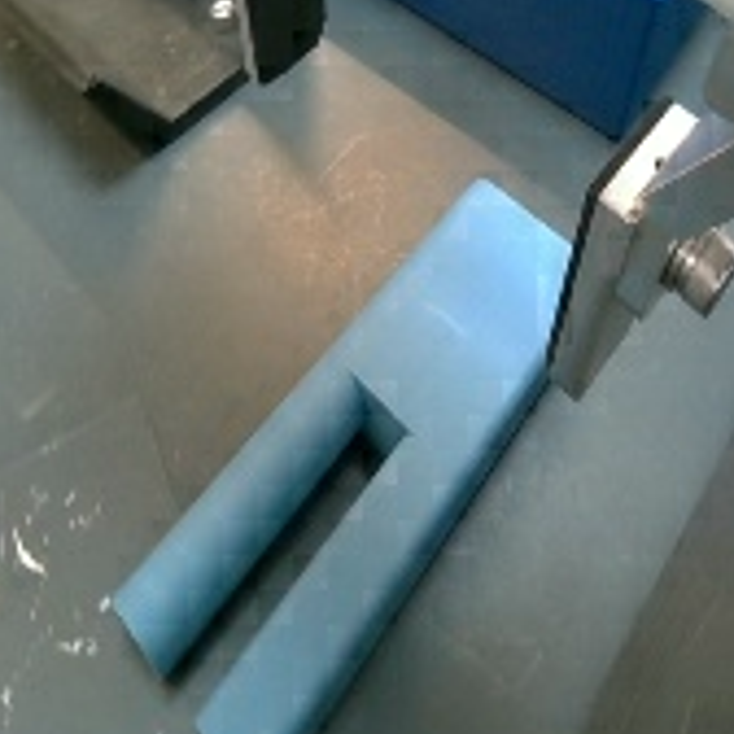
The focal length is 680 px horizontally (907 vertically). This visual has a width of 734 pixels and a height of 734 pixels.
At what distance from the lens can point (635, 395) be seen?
0.214 meters

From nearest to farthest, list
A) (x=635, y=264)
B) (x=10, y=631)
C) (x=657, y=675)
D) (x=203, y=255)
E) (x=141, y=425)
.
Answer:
(x=635, y=264) < (x=657, y=675) < (x=10, y=631) < (x=141, y=425) < (x=203, y=255)

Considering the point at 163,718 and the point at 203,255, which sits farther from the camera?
the point at 203,255

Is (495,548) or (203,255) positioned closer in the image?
(495,548)

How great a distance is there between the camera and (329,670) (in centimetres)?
15.9

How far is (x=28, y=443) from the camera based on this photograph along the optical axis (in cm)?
20.5

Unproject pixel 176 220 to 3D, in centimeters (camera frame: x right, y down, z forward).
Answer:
(-6.8, -4.0, 24.5)

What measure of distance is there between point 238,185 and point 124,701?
0.455 feet

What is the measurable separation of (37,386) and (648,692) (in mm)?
184

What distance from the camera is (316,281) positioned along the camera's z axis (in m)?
0.234

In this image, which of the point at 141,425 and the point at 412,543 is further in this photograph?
the point at 141,425

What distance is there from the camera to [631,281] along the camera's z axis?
113 millimetres

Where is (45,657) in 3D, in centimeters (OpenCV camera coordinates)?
(-8.2, 5.5, 17.9)

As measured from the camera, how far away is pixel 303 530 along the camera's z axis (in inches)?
7.64

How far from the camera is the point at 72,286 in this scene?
23.1 cm

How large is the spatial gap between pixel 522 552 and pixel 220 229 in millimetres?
133

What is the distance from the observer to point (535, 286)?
208mm

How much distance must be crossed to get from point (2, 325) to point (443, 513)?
15.2 cm

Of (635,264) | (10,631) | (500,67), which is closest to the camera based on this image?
(635,264)

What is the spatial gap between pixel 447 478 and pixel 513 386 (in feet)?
0.097

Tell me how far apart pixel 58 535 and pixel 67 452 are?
2.0cm

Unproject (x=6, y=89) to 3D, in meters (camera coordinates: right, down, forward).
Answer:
(-0.148, -0.085, 0.276)

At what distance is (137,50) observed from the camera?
277 millimetres
